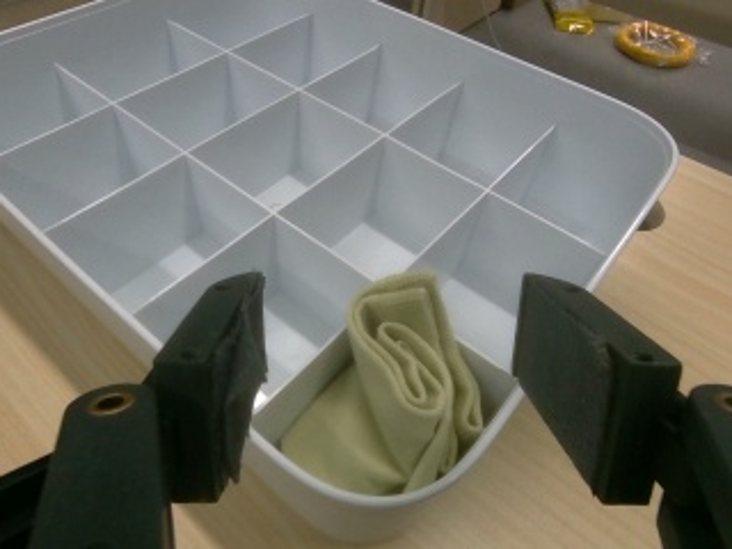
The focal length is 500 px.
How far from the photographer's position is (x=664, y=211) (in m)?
0.33

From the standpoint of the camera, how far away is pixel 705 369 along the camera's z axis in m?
0.26

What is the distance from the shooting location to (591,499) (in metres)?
0.21

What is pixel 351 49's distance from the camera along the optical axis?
0.34m

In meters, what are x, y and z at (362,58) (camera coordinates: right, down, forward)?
(-0.002, -0.136, 0.313)

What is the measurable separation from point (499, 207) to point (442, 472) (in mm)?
127

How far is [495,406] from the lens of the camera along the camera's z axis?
18.5cm

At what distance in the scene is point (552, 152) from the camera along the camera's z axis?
0.931 feet

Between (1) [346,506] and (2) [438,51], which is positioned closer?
(1) [346,506]

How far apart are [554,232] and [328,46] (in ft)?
0.70

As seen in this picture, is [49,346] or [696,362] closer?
[49,346]

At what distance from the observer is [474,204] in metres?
0.23

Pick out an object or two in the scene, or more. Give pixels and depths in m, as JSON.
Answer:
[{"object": "folded pale yellow-green cloth", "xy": [408, 378], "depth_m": 0.165}]

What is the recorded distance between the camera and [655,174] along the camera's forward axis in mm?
240

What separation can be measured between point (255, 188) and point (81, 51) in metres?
0.13

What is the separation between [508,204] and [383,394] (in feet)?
0.39

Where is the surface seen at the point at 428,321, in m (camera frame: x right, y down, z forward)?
(0.022, 0.016, 0.174)

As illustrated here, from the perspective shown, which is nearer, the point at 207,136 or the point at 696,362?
the point at 696,362
